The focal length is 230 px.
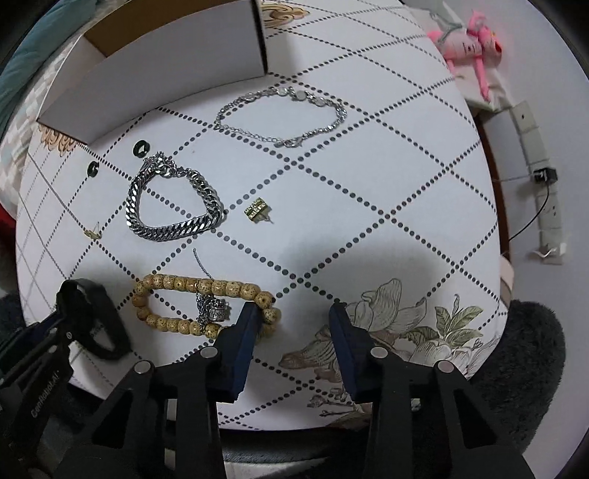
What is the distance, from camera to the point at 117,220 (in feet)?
0.426

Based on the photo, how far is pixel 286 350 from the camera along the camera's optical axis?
0.410ft

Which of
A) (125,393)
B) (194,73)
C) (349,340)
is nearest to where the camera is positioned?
(125,393)

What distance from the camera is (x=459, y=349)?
0.402ft

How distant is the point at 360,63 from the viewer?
0.433 ft

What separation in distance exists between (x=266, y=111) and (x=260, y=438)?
0.231 m

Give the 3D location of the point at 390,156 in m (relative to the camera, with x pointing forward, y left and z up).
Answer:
(0.129, -0.060, 0.053)

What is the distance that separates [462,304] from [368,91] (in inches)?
6.43

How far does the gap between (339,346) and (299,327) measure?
0.037 meters

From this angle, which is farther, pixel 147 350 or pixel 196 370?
pixel 147 350

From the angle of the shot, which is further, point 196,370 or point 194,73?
point 194,73

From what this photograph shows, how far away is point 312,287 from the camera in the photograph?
0.126 metres

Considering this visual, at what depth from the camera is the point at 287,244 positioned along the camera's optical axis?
0.127 m

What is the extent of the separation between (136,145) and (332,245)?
6.20 inches

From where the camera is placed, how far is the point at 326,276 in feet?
0.415

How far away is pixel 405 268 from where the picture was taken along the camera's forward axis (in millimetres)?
126

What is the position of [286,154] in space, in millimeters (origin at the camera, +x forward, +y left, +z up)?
(130, 5, 51)

